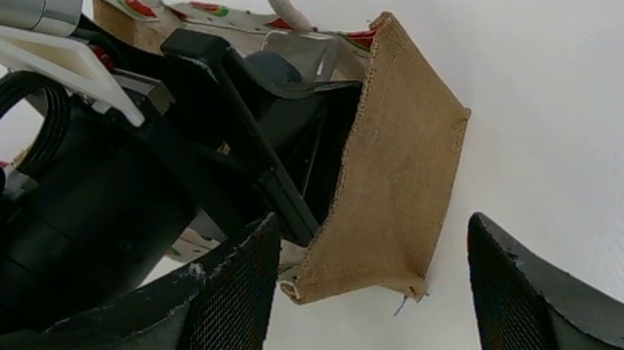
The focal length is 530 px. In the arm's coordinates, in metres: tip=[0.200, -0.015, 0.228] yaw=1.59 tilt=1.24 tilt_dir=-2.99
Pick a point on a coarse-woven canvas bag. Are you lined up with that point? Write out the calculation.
Coarse-woven canvas bag: at (376, 239)
Where the gripper would land if lowered vertically: (497, 287)
Error right in the image ≈ -0.050 m
Error up in the image ≈ 0.019 m
Image right, in the arm's axes = (cos(yaw), sin(yaw)) = (cos(1.59), sin(1.59)) = (-0.019, 1.000)
Image up, in the arm's axes = (-sin(yaw), cos(yaw)) = (-1.000, -0.019)
Move = error right × image right + error up × image up = -0.050 × (-0.019, 1.000) + 0.019 × (-1.000, -0.019) = (-0.018, -0.050) m
Goal = tip + move = (0.200, -0.015) + (-0.018, -0.050) = (0.182, -0.065) m
Length of the move = √((-0.018)² + (-0.050)²) = 0.053 m
Lined up (within 0.02 m)? 0.053 ≥ 0.02, so no
